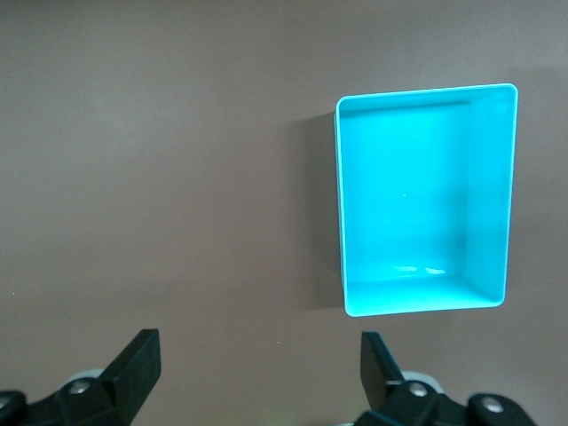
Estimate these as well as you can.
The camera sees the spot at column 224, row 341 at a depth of 641 mm.
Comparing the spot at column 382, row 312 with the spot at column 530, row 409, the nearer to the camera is the spot at column 382, row 312.
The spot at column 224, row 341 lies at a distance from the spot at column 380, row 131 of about 468 mm.
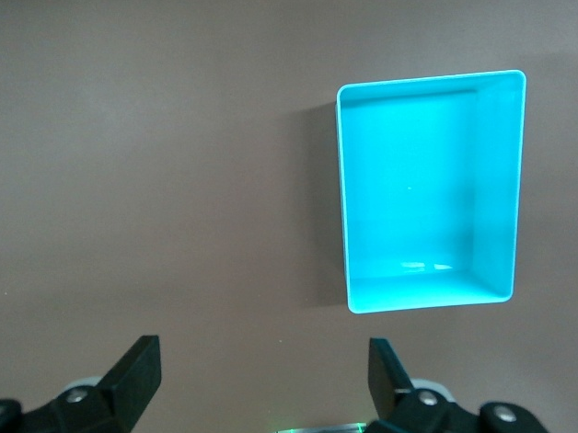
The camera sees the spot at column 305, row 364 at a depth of 653 mm.
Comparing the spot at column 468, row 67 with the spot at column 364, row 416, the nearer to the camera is the spot at column 468, row 67.
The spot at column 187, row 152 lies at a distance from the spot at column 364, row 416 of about 586 mm.
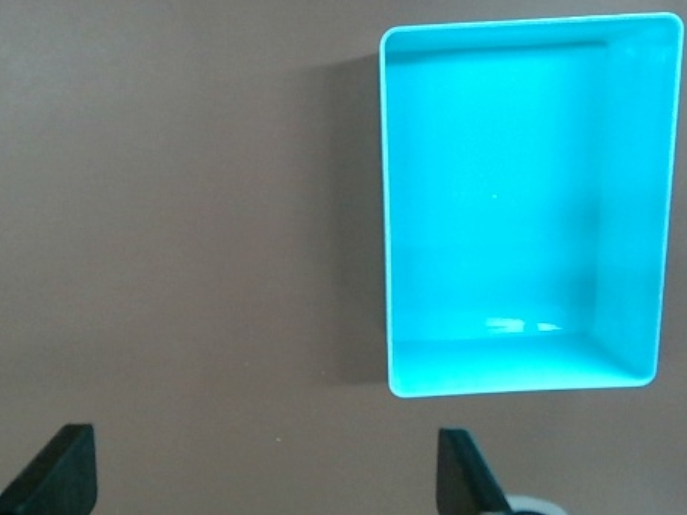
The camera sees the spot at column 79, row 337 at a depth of 616 mm.
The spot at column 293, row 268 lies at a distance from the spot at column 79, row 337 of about 244 mm.
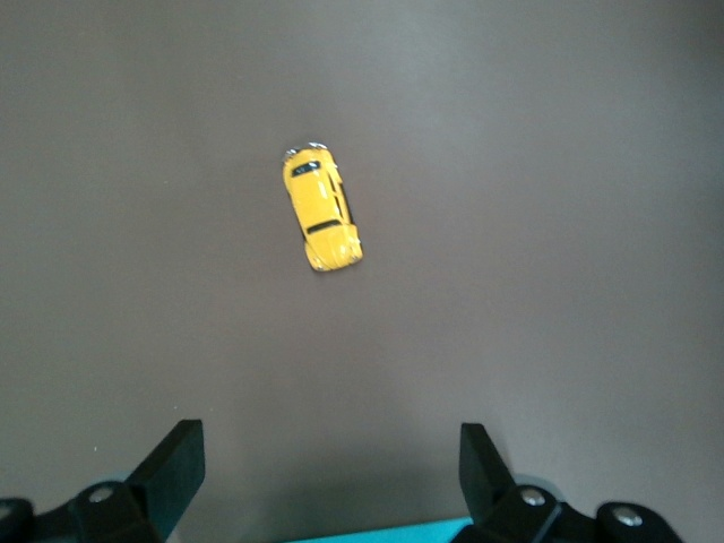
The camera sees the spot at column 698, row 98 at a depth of 367 mm.
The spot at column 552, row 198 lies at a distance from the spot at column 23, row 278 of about 499 mm.
